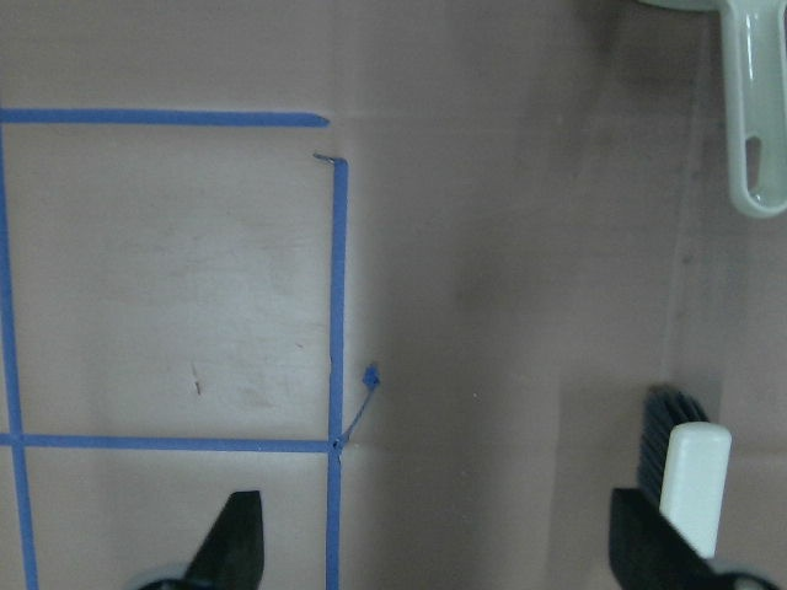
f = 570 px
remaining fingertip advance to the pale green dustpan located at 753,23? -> About 17.7cm, forward only.
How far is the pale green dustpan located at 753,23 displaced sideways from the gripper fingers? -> Looks like 18.3cm to the right.
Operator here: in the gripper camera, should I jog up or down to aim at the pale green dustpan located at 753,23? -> Direction: up.
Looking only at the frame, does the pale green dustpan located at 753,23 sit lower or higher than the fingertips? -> In the frame, the pale green dustpan located at 753,23 appears higher than the fingertips.
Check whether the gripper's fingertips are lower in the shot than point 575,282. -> Yes.
